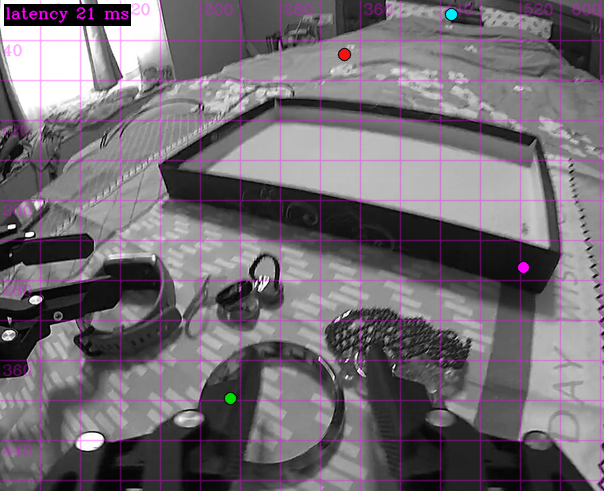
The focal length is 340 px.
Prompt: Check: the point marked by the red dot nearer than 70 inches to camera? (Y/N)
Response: Y.

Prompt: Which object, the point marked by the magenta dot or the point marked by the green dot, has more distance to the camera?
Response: The point marked by the magenta dot.

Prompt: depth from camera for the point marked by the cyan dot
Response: 61.6 inches.

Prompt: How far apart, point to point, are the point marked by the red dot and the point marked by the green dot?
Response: 46.8 inches.

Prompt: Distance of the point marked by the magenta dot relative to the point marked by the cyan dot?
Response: 84.9 inches.

